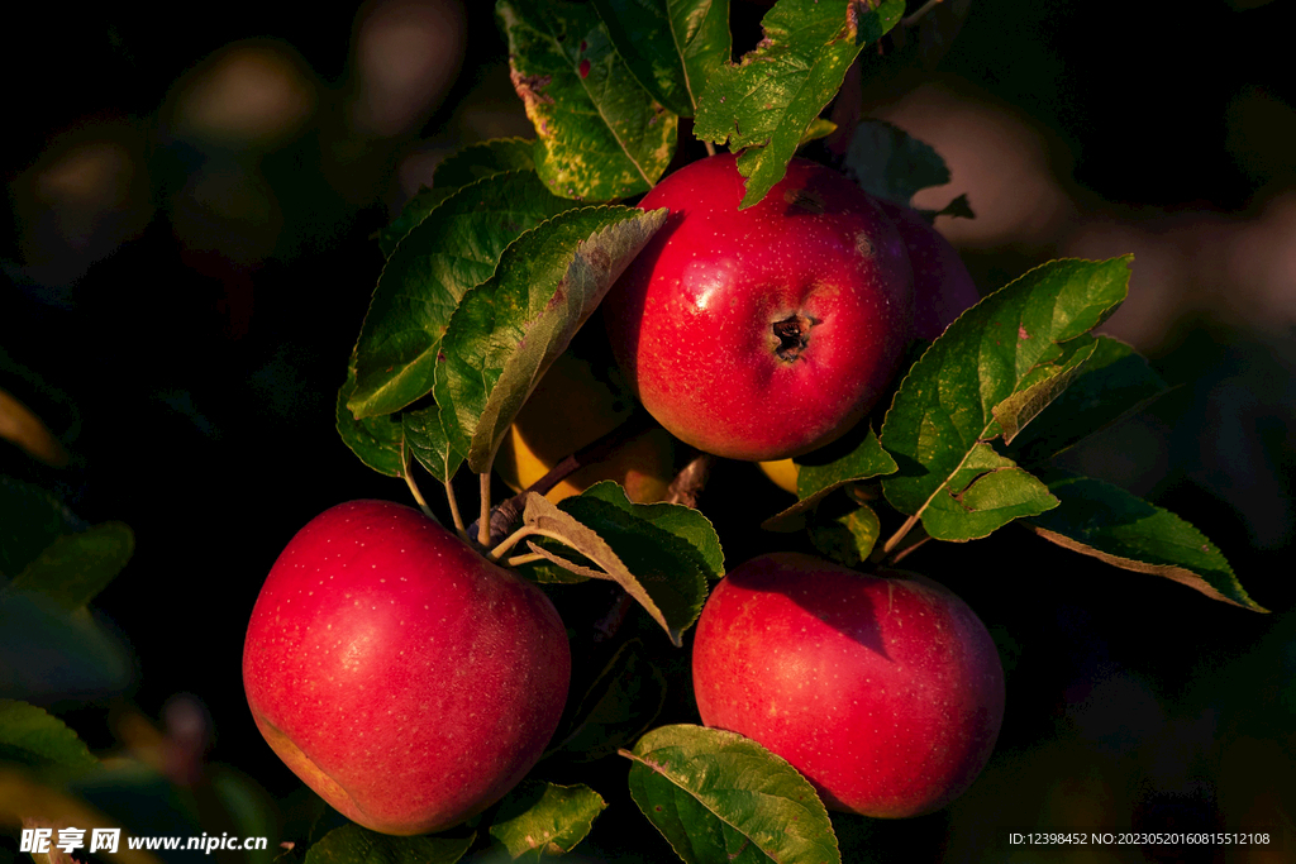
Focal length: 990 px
Depth order question: does the apple at pixel (403,668) come after the yellow fruit at pixel (579,426) going away from the camera? Answer: no
I'd like to know which is nearer the camera: the spot at pixel (857,733) or the spot at pixel (68,266). Answer: The spot at pixel (857,733) is in front.
i need the depth for the green leaf at pixel (987,382)
Use meters. Answer: About 0.221 m from the camera.
